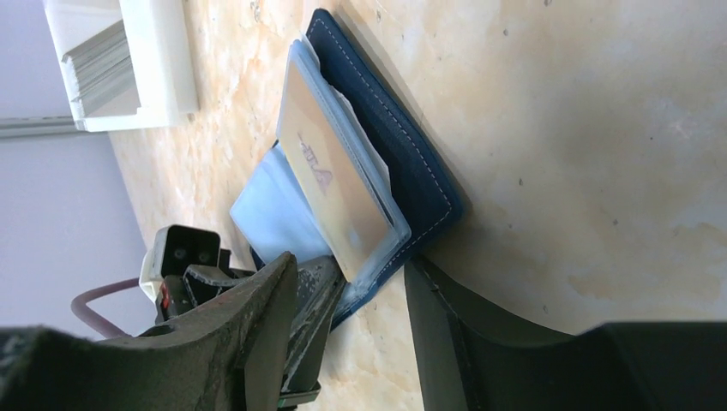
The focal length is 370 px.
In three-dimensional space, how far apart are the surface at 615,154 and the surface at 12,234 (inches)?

~35.4 inches

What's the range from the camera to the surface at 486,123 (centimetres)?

~11.6 centimetres

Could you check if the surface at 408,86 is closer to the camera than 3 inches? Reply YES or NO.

NO

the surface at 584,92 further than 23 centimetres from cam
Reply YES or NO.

NO

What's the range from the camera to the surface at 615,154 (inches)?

~3.6 inches

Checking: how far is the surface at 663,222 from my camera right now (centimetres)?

~8.7 centimetres

